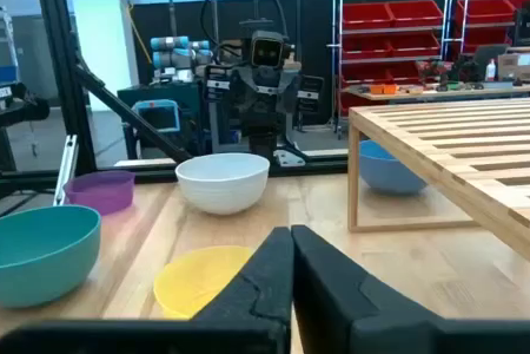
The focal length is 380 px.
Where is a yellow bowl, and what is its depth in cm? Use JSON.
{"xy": [194, 277], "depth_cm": 39.5}
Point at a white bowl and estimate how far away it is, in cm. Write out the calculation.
Pixel: (229, 187)
Endpoints: (179, 184), (265, 184)
Size in the image = 265 - 179 = 86 px
Physical size ~ 12.9 cm
Depth = focal length * physical size / size in the image = 380 * 12.9 / 86 = 57.0 cm
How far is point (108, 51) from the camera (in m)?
4.55
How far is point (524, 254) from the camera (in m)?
0.17
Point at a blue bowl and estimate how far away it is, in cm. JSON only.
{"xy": [8, 279], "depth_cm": 34.5}
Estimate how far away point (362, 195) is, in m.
0.64
